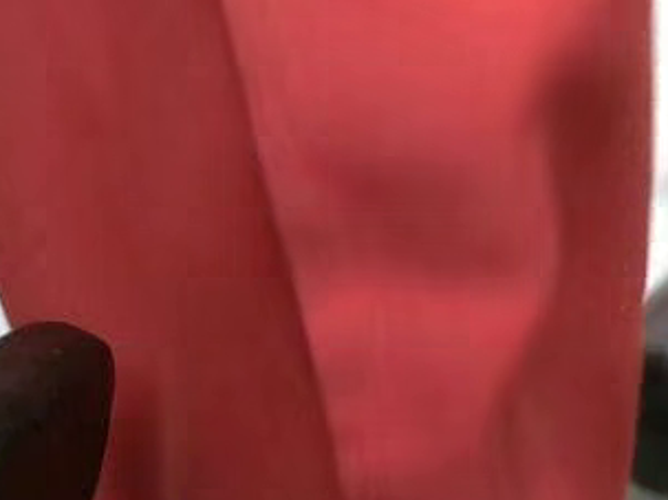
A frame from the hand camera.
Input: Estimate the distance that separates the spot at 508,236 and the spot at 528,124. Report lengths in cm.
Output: 1
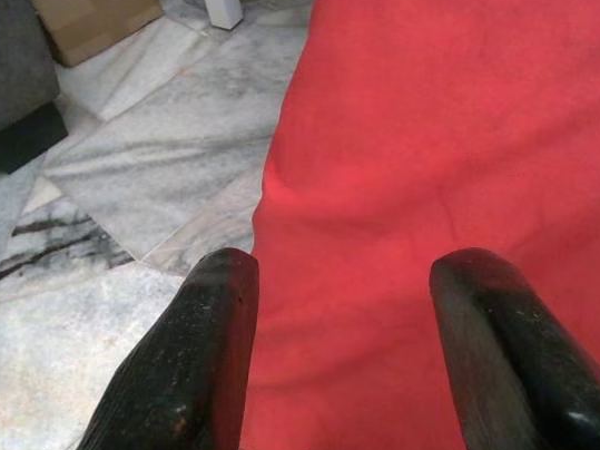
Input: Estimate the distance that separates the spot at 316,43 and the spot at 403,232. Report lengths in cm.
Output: 12
